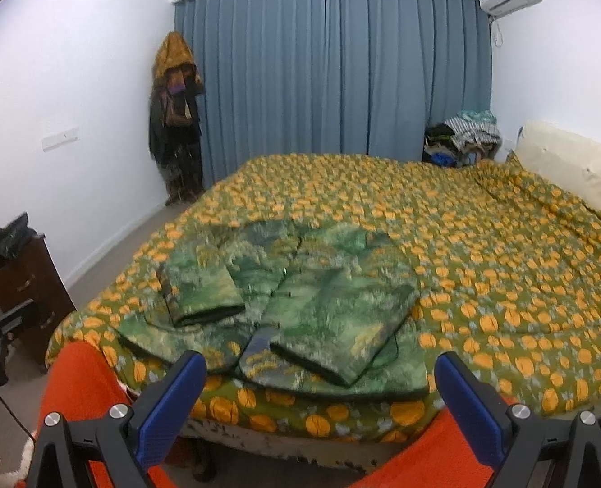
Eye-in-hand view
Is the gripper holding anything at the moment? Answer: No, the gripper's jaws are apart and there's nothing between them.
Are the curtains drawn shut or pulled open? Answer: The curtains are drawn shut.
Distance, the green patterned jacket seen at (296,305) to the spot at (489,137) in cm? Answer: 244.4 cm
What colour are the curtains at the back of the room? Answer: The curtains are a greyish blue.
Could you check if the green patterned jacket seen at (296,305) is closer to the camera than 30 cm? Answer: nope
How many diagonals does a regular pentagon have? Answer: A regular pentagon has five diagonals.
